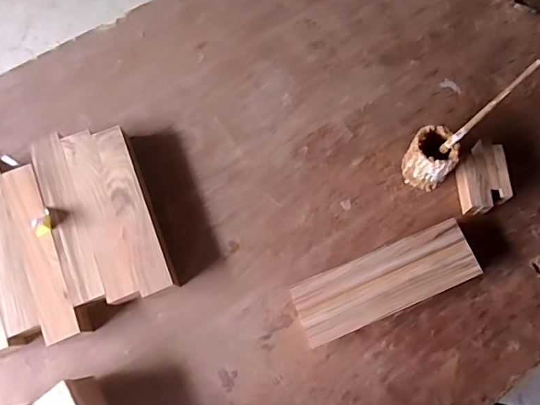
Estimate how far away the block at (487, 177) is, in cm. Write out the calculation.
Opposite edges: (476, 142), (491, 210)
Real size ≈ 10.4 cm
Size in the image = √((491 - 476)² + (210 - 142)²) = 70 px
Focal length ≈ 460 px
Depth = focal length × real size / size in the image = 460 × 10.4 / 70 = 68.3 cm
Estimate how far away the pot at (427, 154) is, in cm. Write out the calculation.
Opposite edges: (446, 128), (414, 188)
Real size ≈ 10.1 cm
Size in the image = √((446 - 414)² + (188 - 128)²) = 68 px
Depth = focal length × real size / size in the image = 460 × 10.1 / 68 = 68.3 cm
